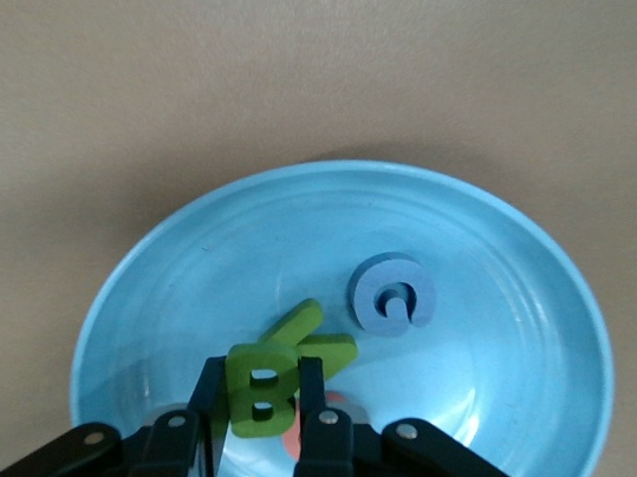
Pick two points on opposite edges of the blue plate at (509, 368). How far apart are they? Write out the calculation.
Real size: about 17.1 cm
Edges: (110, 276), (610, 352)
Size in the image = sqrt((610 - 110)^2 + (352 - 276)^2) = 506 px
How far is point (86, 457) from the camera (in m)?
0.10
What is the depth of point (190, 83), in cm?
15.9
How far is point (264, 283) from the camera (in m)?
0.17
